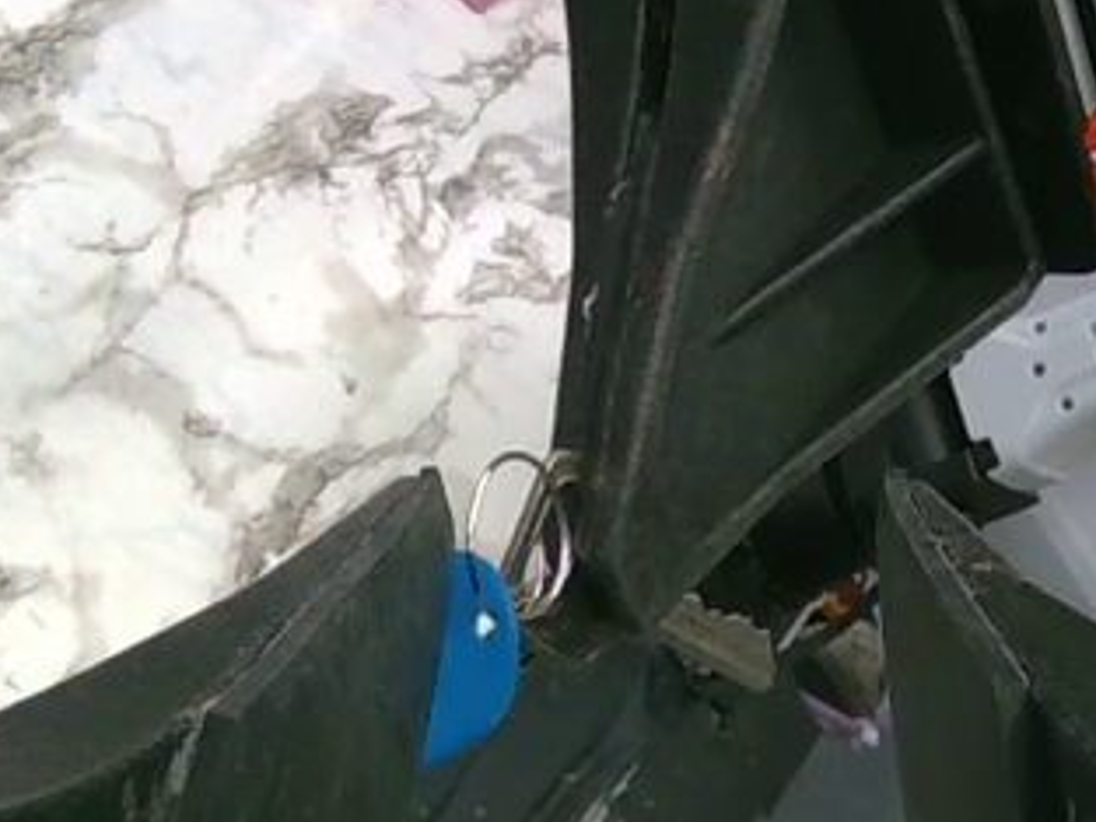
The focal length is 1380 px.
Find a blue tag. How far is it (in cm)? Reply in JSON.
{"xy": [481, 662], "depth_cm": 14.6}
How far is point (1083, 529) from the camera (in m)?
0.927
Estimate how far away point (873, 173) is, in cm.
18.9
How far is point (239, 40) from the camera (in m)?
0.565
